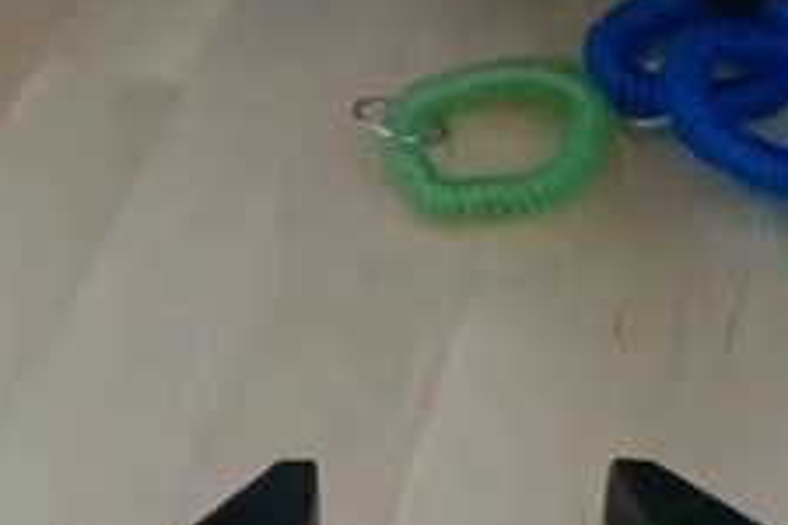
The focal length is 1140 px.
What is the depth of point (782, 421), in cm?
23.4
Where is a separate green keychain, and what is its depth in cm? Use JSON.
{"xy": [527, 82], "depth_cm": 28.7}
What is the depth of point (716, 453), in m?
0.232
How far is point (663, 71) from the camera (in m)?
0.273
